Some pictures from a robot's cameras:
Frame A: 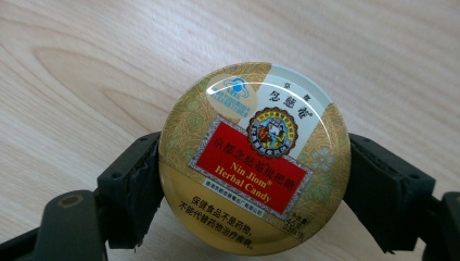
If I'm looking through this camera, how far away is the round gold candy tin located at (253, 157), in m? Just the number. 0.077
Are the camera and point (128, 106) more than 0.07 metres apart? Yes
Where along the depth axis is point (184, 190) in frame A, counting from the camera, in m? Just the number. 0.079
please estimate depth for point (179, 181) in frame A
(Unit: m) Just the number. 0.079
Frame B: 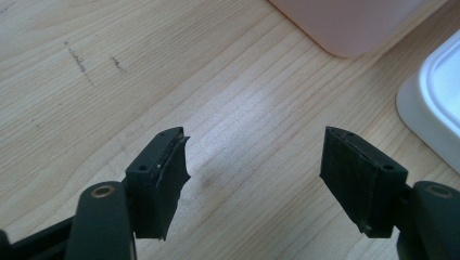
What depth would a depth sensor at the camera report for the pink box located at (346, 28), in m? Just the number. 0.135
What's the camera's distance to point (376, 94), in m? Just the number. 0.152
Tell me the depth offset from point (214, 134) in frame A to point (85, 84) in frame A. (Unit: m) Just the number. 0.044
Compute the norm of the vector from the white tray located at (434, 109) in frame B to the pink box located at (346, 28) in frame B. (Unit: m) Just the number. 0.063
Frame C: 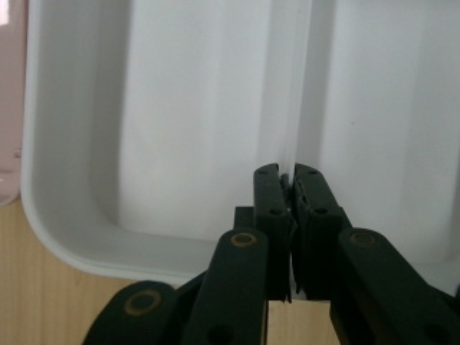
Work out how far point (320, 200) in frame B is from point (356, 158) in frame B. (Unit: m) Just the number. 0.066
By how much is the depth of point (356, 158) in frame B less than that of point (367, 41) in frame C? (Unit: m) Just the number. 0.097
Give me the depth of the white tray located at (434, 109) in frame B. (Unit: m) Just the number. 0.120
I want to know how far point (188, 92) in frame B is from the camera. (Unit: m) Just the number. 0.154
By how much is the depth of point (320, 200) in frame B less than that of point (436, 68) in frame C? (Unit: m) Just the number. 0.035
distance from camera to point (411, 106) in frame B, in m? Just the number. 0.132
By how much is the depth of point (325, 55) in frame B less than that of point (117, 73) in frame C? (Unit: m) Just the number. 0.028
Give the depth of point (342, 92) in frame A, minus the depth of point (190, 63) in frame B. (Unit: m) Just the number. -0.034
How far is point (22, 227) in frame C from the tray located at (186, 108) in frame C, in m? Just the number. 0.311
